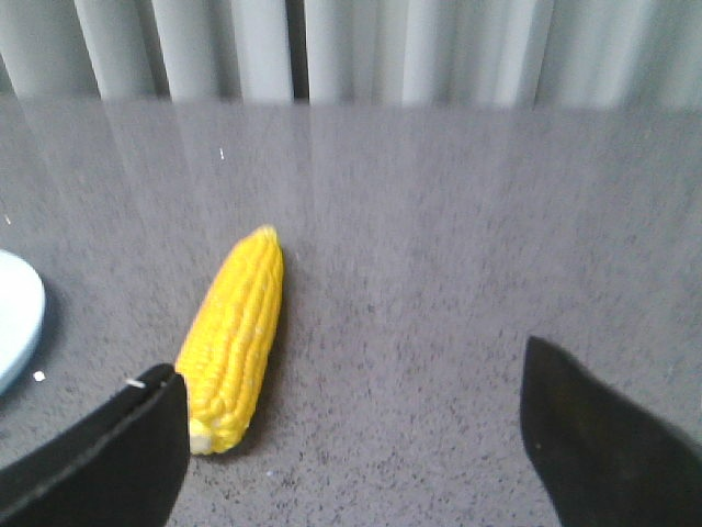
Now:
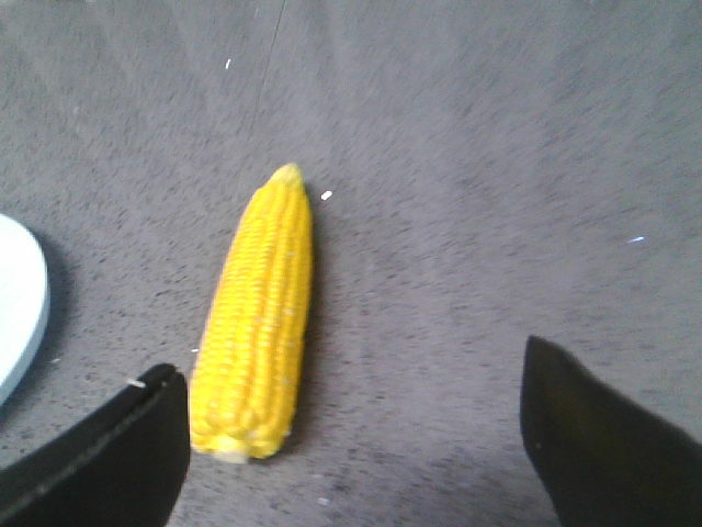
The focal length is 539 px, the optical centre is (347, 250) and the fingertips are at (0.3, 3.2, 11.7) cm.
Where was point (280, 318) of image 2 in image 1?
[251, 334]
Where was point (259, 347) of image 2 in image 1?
[231, 352]
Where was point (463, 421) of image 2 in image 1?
[401, 432]
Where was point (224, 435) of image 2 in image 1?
[194, 419]
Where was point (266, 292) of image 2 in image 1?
[241, 313]
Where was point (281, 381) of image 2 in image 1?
[246, 382]
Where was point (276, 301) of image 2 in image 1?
[249, 322]
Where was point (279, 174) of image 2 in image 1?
[260, 231]
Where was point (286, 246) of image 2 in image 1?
[262, 283]
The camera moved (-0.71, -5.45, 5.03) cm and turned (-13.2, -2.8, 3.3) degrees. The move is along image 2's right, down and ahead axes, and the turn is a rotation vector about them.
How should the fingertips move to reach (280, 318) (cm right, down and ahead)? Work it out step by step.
Match in image 1: (251, 334)
Lens distortion: small
Without the rotation = (251, 334) rotated by (13.2, 2.8, -3.3) degrees = (280, 214)
Parallax in y = 214 - 318 = -104 px
Pixels from centre = 214 - 250 = -36 px
Depth = (focal length * move down - pixels from centre * move ahead) / parallax = (539 * (-5.45) - (-36) * 5.03) / (-104) = (-2937.55 - (-181.08)) / (-104) = -2756.47 / (-104) = 26.5 cm
Right of the camera = (x - centre x) * depth / focal length = (280 - 347) * 26.5 / 539 = -3.3 cm
Down from the camera = (y - centre y) * depth / focal length = (318 - 250) * 26.5 / 539 = 3.3 cm
From the fingertips = (right, down, depth) - fingertips = (-3.3, 3.3, 26.5) - (0.3, 3.2, 11.7) = (-3.6, 0.1, 14.8) cm
Between the fingers? no
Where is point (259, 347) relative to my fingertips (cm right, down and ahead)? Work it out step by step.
Match in image 1: (231, 352)
Lens distortion: small
Without the rotation = (231, 352) rotated by (13.2, 2.8, -3.3) degrees = (263, 232)
Parallax in y = 232 - 347 = -115 px
Pixels from centre = 232 - 250 = -18 px
Depth = (focal length * move down - pixels from centre * move ahead) / parallax = (539 * (-5.45) - (-18) * 5.03) / (-115) = (-2937.55 - (-90.54)) / (-115) = -2847.01 / (-115) = 24.8 cm
Right of the camera = (x - centre x) * depth / focal length = (259 - 347) * 24.8 / 539 = -4.0 cm
Down from the camera = (y - centre y) * depth / focal length = (347 - 250) * 24.8 / 539 = 4.5 cm
From the fingertips = (right, down, depth) - fingertips = (-4.0, 4.5, 24.8) - (0.3, 3.2, 11.7) = (-4.3, 1.3, 13.1) cm
Between the fingers? no
